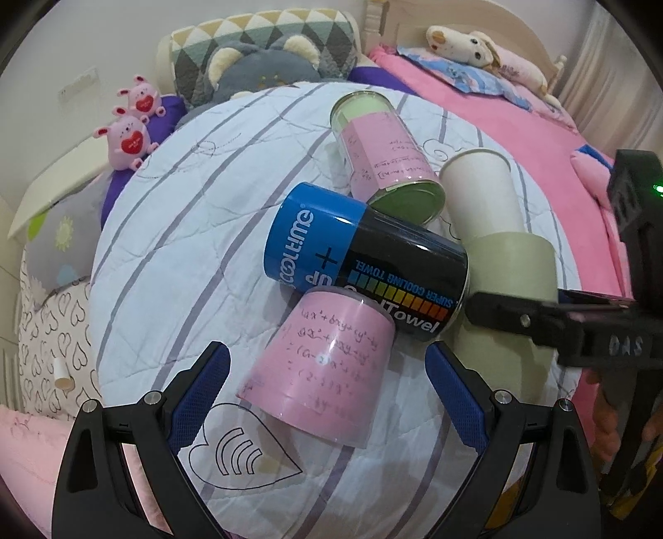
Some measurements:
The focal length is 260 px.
**Where in the image do you see a pink cup, and how far from the camera (in mm)?**
323,373, 100 mm

**Based on this photo, what's the distance between point 225,218 and point 495,307, in mm? A rough figure will do. Just the number.**
202

**Depth estimate for point 350,205, please. Give it in mm. A rough figure will do. Just the number.**
134

**Kindly provide the distance between the quilt seen at 187,249 and point 482,347. Give it in mm. A rough figure will do. Just the number.**
218

